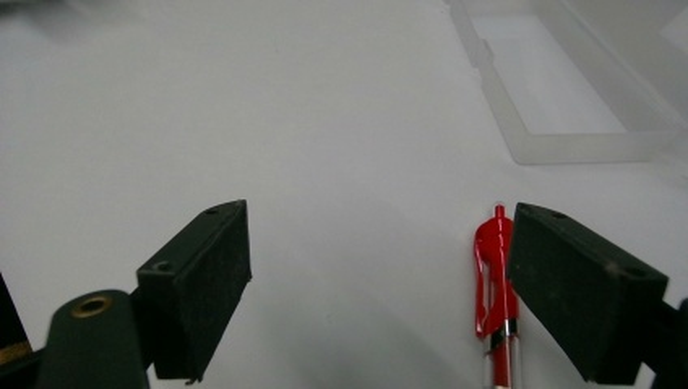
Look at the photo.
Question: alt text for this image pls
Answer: Black gripper fingers above a white surface with a red pen and a translucent plastic box.

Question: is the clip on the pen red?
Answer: Yes, it's red.

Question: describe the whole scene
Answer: Two black gripper fingers reach in from the bottom of the frame over a plain white surface. A red and clear pen lies next to the right finger, partly hidden by it. A translucent plastic box sits in the upper right, cut off by the frame edge.

Question: Would you say point (x=529, y=260) sits under 10 centimetres away from the camera? Reply YES or NO.
Answer: YES.

Question: Is it point (x=372, y=170) or point (x=187, y=271) that's farther from the camera?
Answer: point (x=372, y=170)

Question: Depth estimate for the red pen at (x=495, y=284), please. Answer in cm. Leave out the unit.
Answer: 13.0

